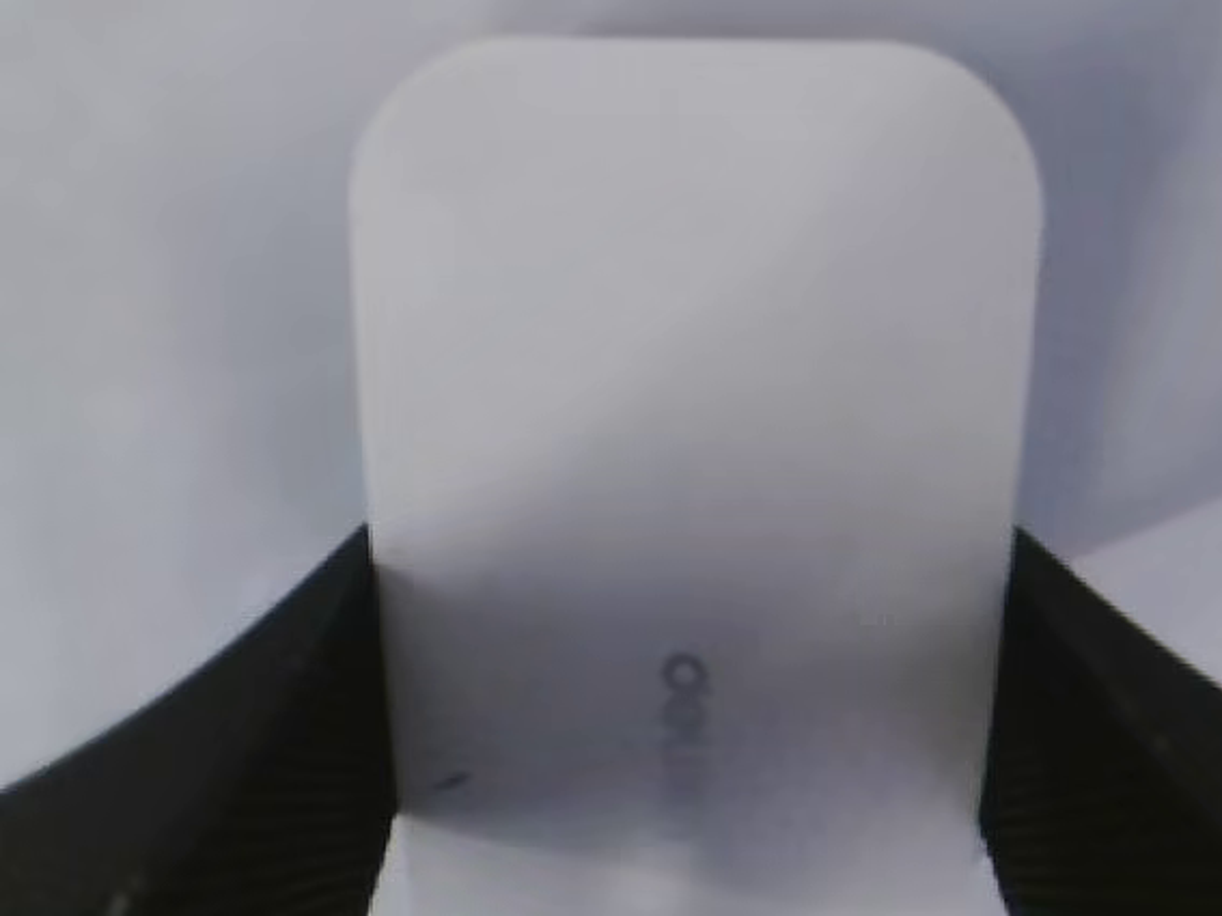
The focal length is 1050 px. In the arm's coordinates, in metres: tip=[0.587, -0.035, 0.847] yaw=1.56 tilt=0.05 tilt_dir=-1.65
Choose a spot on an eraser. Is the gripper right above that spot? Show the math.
Eraser: at (690, 378)
Spot straight below the gripper: (684, 581)
Gap right in the image ≈ 0.001 m
Gap up in the image ≈ 0.032 m
Image right, in the arm's axes = (cos(yaw), sin(yaw)) = (cos(1.56), sin(1.56)) = (0.011, 1.000)
Image up, in the arm's axes = (-sin(yaw), cos(yaw)) = (-1.000, 0.011)
Move = gap right × image right + gap up × image up = 0.001 × (0.011, 1.000) + 0.032 × (-1.000, 0.011) = (-0.032, 0.001) m
Goal = tip + move = (0.587, -0.035) + (-0.032, 0.001) = (0.555, -0.034) m
Length of the move = √((-0.032)² + 0.001²) = 0.032 m
Lined up (within 0.02 m)? 0.032 ≥ 0.02, so no
